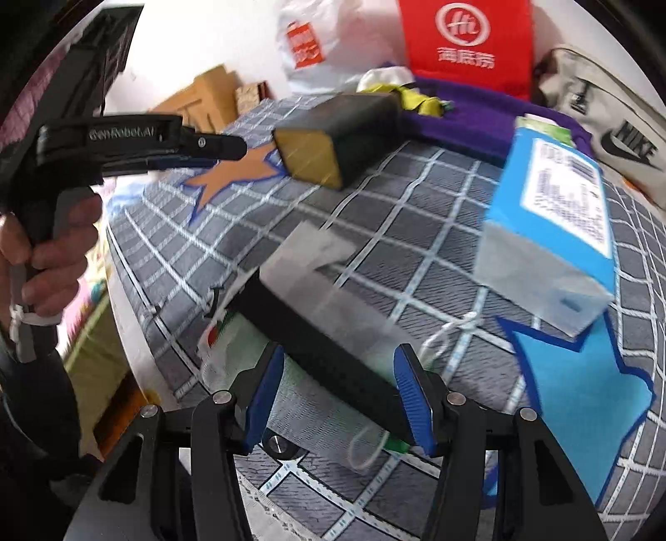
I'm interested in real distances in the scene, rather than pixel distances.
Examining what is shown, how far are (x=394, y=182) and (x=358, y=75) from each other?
1.054 ft

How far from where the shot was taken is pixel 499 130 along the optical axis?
252 mm

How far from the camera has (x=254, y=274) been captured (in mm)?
147

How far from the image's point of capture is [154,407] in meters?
0.06

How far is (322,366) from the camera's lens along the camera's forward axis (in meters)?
0.12

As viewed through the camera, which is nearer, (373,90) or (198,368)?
(198,368)

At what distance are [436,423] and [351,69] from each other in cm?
51.5

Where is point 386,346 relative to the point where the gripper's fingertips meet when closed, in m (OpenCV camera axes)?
(0.025, -0.002, 0.006)

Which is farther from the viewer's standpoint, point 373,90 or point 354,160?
point 373,90

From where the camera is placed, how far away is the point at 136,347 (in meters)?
0.17

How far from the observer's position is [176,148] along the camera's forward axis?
0.10 m

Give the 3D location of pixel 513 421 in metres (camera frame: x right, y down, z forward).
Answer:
(0.058, 0.046, 0.061)

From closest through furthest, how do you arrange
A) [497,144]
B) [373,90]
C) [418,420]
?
[418,420]
[497,144]
[373,90]

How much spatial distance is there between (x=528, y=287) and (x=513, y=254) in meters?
0.03

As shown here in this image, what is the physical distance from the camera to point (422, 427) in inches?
2.76

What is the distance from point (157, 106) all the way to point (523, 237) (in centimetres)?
176.0

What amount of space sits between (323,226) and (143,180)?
3.392 feet

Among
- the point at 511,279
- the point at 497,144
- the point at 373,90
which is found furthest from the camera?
the point at 373,90

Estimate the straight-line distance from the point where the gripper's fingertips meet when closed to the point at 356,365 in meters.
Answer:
0.01

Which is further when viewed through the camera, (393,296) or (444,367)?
(393,296)

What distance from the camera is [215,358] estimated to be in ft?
0.42

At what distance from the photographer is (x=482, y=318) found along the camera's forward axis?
134mm

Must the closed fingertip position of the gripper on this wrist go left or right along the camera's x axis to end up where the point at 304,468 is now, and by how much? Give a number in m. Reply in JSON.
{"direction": "left", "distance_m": 0.019}

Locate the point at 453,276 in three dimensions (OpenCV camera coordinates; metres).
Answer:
(0.075, -0.004, 0.154)

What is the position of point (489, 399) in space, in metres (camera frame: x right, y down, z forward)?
(0.081, 0.062, 0.110)

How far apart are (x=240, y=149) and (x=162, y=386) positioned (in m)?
0.18

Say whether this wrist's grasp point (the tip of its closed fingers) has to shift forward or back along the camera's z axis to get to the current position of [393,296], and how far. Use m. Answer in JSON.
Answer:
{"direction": "forward", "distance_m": 0.025}
